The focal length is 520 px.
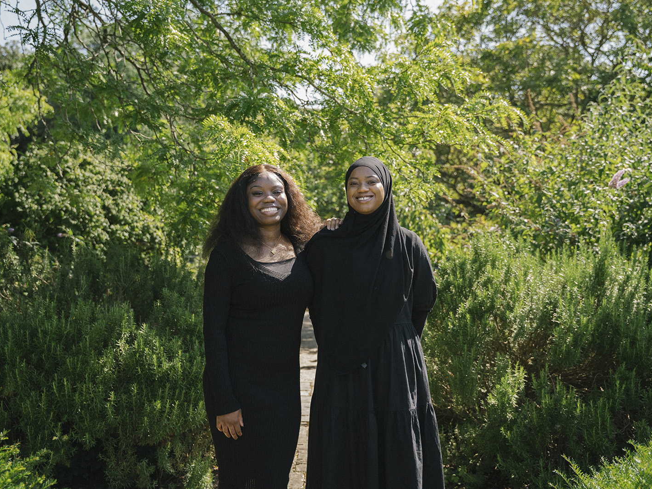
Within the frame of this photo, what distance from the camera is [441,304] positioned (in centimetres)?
398

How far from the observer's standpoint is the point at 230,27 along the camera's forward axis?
5.21 metres

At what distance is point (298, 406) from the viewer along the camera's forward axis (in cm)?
256

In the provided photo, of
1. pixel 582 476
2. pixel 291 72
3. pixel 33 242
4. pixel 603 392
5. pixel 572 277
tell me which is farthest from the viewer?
pixel 33 242

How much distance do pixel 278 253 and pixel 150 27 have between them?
2.50 m

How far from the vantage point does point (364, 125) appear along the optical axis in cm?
443

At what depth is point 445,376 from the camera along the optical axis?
12.4ft

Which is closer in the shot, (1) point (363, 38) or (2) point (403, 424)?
(2) point (403, 424)

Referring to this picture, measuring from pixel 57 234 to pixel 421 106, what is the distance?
532cm

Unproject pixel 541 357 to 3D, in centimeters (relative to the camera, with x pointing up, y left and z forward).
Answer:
(-77, -147, 356)

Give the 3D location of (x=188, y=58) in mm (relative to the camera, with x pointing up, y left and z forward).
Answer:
(1629, 1211, 4540)

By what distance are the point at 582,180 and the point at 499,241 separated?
1503 millimetres

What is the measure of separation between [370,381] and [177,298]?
2.34 meters

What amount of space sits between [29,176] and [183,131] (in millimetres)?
4557

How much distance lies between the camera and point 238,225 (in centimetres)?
259

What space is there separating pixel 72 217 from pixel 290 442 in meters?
6.81

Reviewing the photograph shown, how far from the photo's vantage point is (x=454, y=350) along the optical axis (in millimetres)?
3690

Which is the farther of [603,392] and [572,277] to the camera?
[572,277]

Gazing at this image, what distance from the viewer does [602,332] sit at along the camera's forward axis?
11.1 ft

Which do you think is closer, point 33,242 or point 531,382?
point 531,382

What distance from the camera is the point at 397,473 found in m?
2.34

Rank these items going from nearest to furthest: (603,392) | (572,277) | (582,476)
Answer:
(582,476), (603,392), (572,277)

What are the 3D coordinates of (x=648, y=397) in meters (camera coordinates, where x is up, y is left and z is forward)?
(-0.86, -1.82, 2.96)
